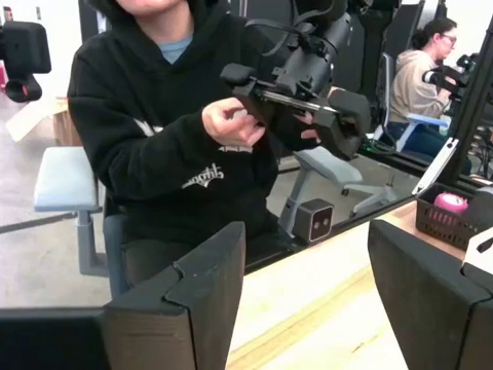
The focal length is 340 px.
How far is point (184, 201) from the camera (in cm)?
57.6
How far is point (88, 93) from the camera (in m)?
0.510
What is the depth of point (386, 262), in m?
0.092
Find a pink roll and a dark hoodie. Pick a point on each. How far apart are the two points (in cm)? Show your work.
Pink roll: pixel (450, 201), depth ≈ 51.6 cm
Dark hoodie: pixel (146, 126), depth ≈ 53.7 cm
Offset in the image plane ≈ 49.3 cm
Depth offset = 53.7 − 51.6 = 2.1 cm
Straight-line distance = √(offset in the image plane² + depth offset²) = √(49.3² + 2.1²) = 49.3 cm
